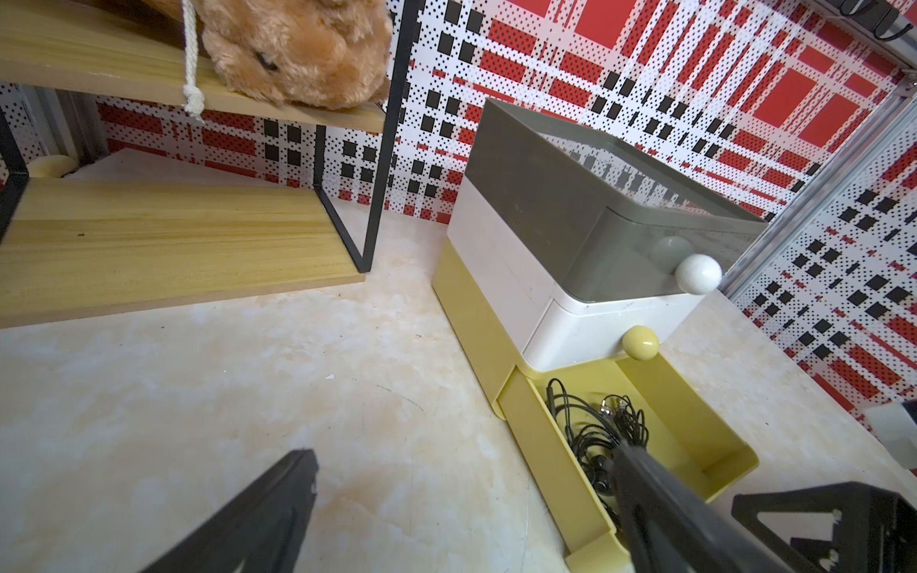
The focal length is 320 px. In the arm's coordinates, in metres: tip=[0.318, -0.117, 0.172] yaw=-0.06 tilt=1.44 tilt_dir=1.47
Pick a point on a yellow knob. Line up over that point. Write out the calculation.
Yellow knob: pixel (641, 341)
Where the gripper would land: below the picture
Offset right in the picture ≈ 0.174 m
Offset up in the picture ≈ 0.149 m
Picture right, in the arm's axes = (cos(yaw), sin(yaw)) = (cos(-0.06), sin(-0.06)) = (0.998, -0.060)
Picture up, in the arm's axes = (-sin(yaw), cos(yaw)) = (0.060, 0.998)
Move = offset right · picture right + offset up · picture up = 0.174 · (0.998, -0.060) + 0.149 · (0.060, 0.998) = (0.183, 0.138) m
New position = tip + move = (0.318, -0.117) + (0.183, 0.138) = (0.501, 0.021) m
Distance to move = √(0.183² + 0.138²) = 0.229 m
Already lined up (within 0.02 m)? 0.229 ≥ 0.02, so no
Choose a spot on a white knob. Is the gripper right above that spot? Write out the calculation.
White knob: pixel (698, 273)
Where the gripper would land: below the picture
Offset right in the picture ≈ 0.174 m
Offset up in the picture ≈ 0.147 m
Picture right, in the arm's axes = (cos(yaw), sin(yaw)) = (cos(-0.06), sin(-0.06)) = (0.998, -0.060)
Picture up, in the arm's axes = (-sin(yaw), cos(yaw)) = (0.060, 0.998)
Move = offset right · picture right + offset up · picture up = 0.174 · (0.998, -0.060) + 0.147 · (0.060, 0.998) = (0.182, 0.136) m
New position = tip + move = (0.318, -0.117) + (0.182, 0.136) = (0.500, 0.019) m
Distance to move = √(0.182² + 0.136²) = 0.227 m
Lined up (within 0.02 m)? 0.227 ≥ 0.02, so no
